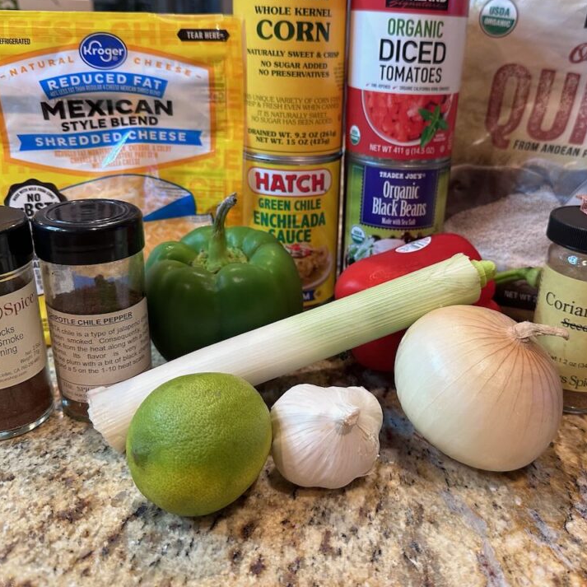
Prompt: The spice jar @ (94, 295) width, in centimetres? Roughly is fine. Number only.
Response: 5

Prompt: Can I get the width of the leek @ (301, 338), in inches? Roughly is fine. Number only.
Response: 1

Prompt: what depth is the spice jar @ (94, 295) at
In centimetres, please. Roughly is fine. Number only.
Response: 41

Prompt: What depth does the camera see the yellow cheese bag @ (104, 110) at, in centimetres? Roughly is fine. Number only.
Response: 47

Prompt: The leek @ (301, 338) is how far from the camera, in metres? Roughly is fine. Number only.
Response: 0.43

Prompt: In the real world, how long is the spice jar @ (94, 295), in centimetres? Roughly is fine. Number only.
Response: 11

